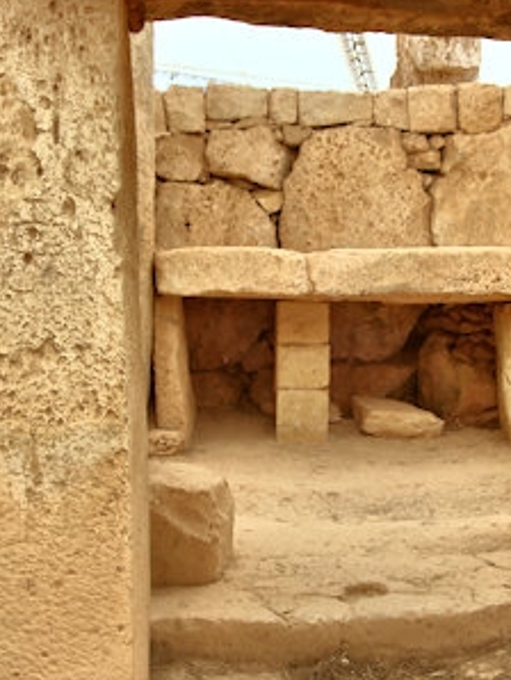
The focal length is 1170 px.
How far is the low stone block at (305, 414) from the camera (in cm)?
646.9
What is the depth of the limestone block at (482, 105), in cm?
704.3
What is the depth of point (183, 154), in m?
6.980
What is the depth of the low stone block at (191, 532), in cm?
331.1
